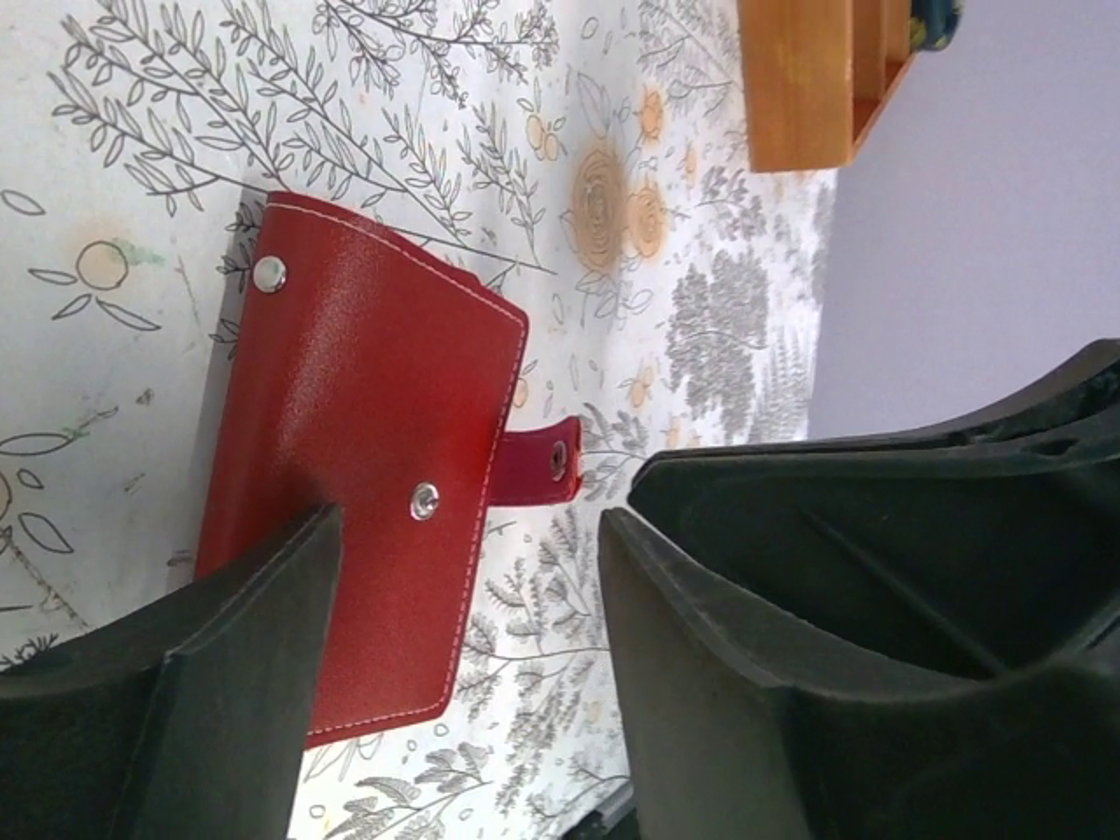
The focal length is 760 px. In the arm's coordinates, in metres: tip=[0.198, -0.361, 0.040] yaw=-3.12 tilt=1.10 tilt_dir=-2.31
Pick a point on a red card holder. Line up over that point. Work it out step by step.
Red card holder: pixel (380, 342)
Spot straight below the gripper: (385, 504)
Offset right in the picture ~ -0.001 m
Offset up in the picture ~ 0.034 m
Picture right, in the arm's axes = (cos(yaw), sin(yaw)) = (cos(-3.12), sin(-3.12)) = (-1.000, -0.022)
Picture up, in the arm's axes = (-sin(yaw), cos(yaw)) = (0.022, -1.000)
Move = offset right * picture right + offset up * picture up = -0.001 * (-1.000, -0.022) + 0.034 * (0.022, -1.000) = (0.002, -0.034) m
Goal = tip + move = (0.198, -0.361) + (0.002, -0.034) = (0.200, -0.395) m
Length of the move = sqrt(0.002**2 + (-0.034)**2) = 0.034 m
Lined up to begin with (within 0.02 m)? 0.034 >= 0.02, so no
